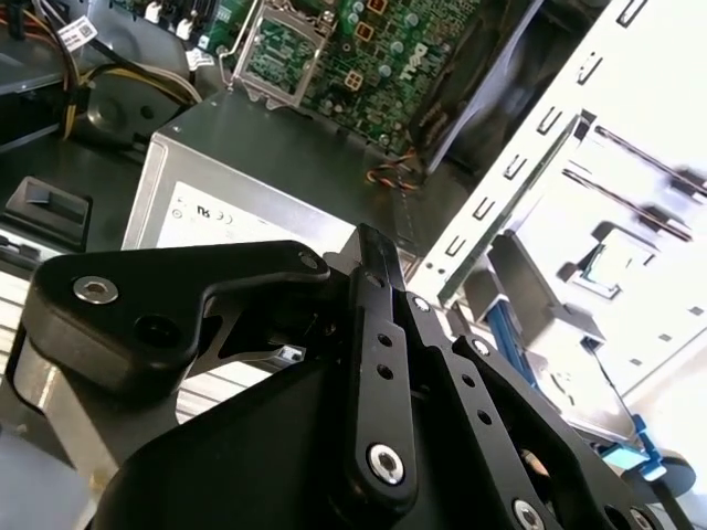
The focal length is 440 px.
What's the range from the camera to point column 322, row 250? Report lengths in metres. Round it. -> 0.23 metres
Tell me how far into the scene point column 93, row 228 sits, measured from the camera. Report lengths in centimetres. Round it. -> 26 centimetres
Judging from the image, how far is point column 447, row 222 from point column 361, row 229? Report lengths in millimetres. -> 65 millimetres
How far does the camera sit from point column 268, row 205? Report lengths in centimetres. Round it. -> 21 centimetres
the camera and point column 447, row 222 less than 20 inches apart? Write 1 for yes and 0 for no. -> 1
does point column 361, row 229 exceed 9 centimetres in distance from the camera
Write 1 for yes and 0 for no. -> 1
